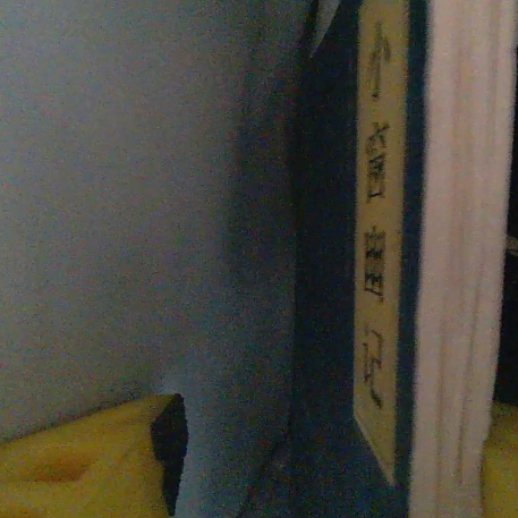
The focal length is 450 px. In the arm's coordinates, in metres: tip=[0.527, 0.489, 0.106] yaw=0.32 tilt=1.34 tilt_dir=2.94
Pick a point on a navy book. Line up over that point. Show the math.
Navy book: pixel (385, 201)
Where the gripper would land: (331, 413)
Offset right in the picture ~ 0.034 m
Offset up in the picture ~ 0.040 m
Picture right, in the arm's axes = (cos(yaw), sin(yaw)) = (cos(0.32), sin(0.32)) = (0.949, 0.315)
Picture up, in the arm's axes = (-sin(yaw), cos(yaw)) = (-0.315, 0.949)
Move = offset right * picture right + offset up * picture up = 0.034 * (0.949, 0.315) + 0.040 * (-0.315, 0.949) = (0.020, 0.049) m
Target = tip + move = (0.527, 0.489) + (0.020, 0.049) = (0.547, 0.538) m
Length of the move = sqrt(0.020**2 + 0.049**2) = 0.053 m
Already lined up (within 0.02 m)? 0.053 >= 0.02, so no
